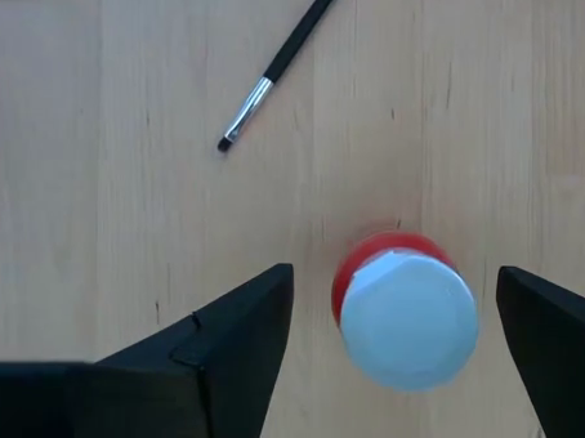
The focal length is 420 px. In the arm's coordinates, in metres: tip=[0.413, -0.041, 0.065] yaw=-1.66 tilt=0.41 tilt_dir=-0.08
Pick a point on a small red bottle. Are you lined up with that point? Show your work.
Small red bottle: at (397, 312)
Where the gripper would land: (394, 282)
Gap right in the picture ≈ -0.002 m
Gap up in the picture ≈ -0.002 m
Picture right, in the arm's axes = (cos(yaw), sin(yaw)) = (cos(-1.66), sin(-1.66)) = (-0.089, -0.996)
Picture up, in the arm's axes = (-sin(yaw), cos(yaw)) = (0.996, -0.089)
Move = gap right × picture right + gap up × picture up = -0.002 × (-0.089, -0.996) + (-0.002) × (0.996, -0.089) = (-0.002, 0.002) m
Target = tip + move = (0.413, -0.041) + (-0.002, 0.002) = (0.411, -0.039) m
Distance to move = √((-0.002)² + 0.002²) = 0.003 m
Lined up (within 0.02 m)? 0.003 < 0.02, so yes
